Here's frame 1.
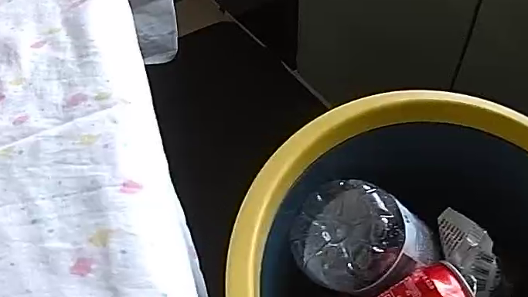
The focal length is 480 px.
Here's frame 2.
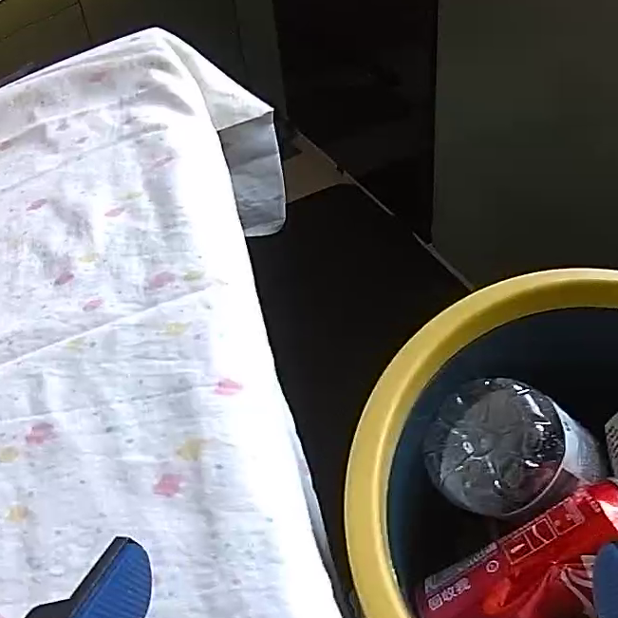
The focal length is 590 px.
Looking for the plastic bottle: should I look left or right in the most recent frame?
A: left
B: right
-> B: right
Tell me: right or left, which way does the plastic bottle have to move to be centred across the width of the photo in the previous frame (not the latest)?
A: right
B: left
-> B: left
